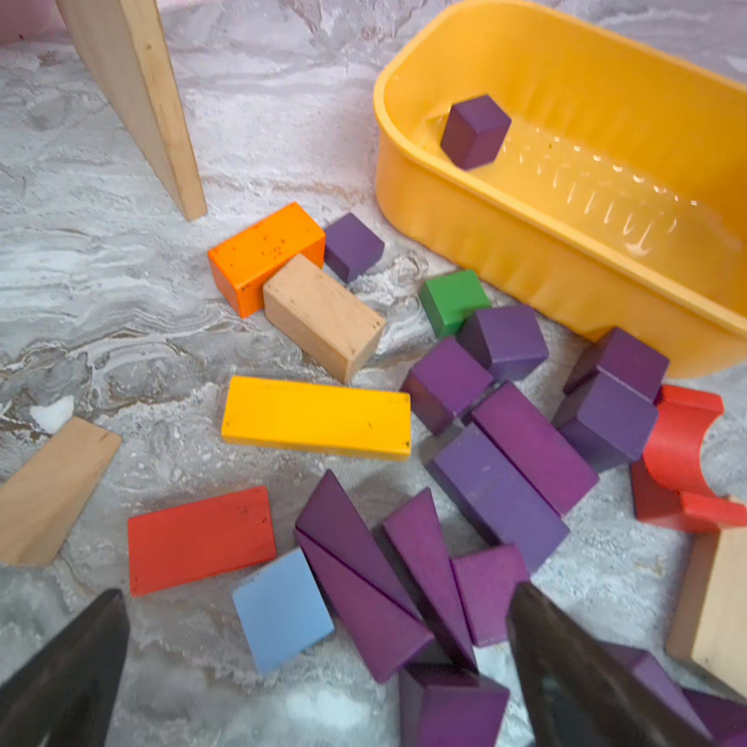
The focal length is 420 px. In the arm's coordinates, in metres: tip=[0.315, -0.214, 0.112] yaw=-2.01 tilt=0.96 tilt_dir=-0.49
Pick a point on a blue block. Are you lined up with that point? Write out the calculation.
Blue block: pixel (276, 597)
Spot straight below the gripper: (308, 604)
Gap right in the image ≈ -0.012 m
Gap up in the image ≈ 0.002 m
Image right, in the arm's axes = (cos(yaw), sin(yaw)) = (cos(-2.01), sin(-2.01)) = (-0.425, -0.905)
Image up, in the arm's axes = (-sin(yaw), cos(yaw)) = (0.905, -0.425)
Move = gap right · image right + gap up · image up = -0.012 · (-0.425, -0.905) + 0.002 · (0.905, -0.425) = (0.007, 0.010) m
Goal = tip + move = (0.315, -0.214) + (0.007, 0.010) = (0.322, -0.204) m
Distance to move = √(0.007² + 0.010²) = 0.012 m
Lined up (within 0.02 m)? 0.012 < 0.02, so yes
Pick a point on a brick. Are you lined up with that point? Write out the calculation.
Brick: pixel (446, 382)
Spot straight below the gripper: (308, 604)
Gap right in the image ≈ 0.065 m
Gap up in the image ≈ 0.086 m
Image right, in the arm's axes = (cos(yaw), sin(yaw)) = (cos(-2.01), sin(-2.01)) = (-0.425, -0.905)
Image up, in the arm's axes = (-sin(yaw), cos(yaw)) = (0.905, -0.425)
Move = gap right · image right + gap up · image up = 0.065 · (-0.425, -0.905) + 0.086 · (0.905, -0.425) = (0.050, -0.095) m
Goal = tip + move = (0.315, -0.214) + (0.050, -0.095) = (0.365, -0.309) m
Distance to move = √(0.050² + (-0.095)²) = 0.107 m
Lined up (within 0.02 m)? 0.107 ≥ 0.02, so no
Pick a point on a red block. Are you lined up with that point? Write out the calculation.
Red block: pixel (197, 540)
Spot straight below the gripper: (308, 604)
Gap right in the image ≈ -0.046 m
Gap up in the image ≈ 0.023 m
Image right, in the arm's axes = (cos(yaw), sin(yaw)) = (cos(-2.01), sin(-2.01)) = (-0.425, -0.905)
Image up, in the arm's axes = (-sin(yaw), cos(yaw)) = (0.905, -0.425)
Move = gap right · image right + gap up · image up = -0.046 · (-0.425, -0.905) + 0.023 · (0.905, -0.425) = (0.040, 0.032) m
Goal = tip + move = (0.315, -0.214) + (0.040, 0.032) = (0.355, -0.182) m
Distance to move = √(0.040² + 0.032²) = 0.051 m
Lined up (within 0.02 m)? 0.051 ≥ 0.02, so no
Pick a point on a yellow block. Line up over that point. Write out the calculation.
Yellow block: pixel (343, 421)
Spot straight below the gripper: (308, 604)
Gap right in the image ≈ 0.017 m
Gap up in the image ≈ 0.073 m
Image right, in the arm's axes = (cos(yaw), sin(yaw)) = (cos(-2.01), sin(-2.01)) = (-0.425, -0.905)
Image up, in the arm's axes = (-sin(yaw), cos(yaw)) = (0.905, -0.425)
Move = gap right · image right + gap up · image up = 0.017 · (-0.425, -0.905) + 0.073 · (0.905, -0.425) = (0.059, -0.046) m
Goal = tip + move = (0.315, -0.214) + (0.059, -0.046) = (0.374, -0.260) m
Distance to move = √(0.059² + (-0.046)²) = 0.075 m
Already lined up (within 0.02 m)? 0.075 ≥ 0.02, so no
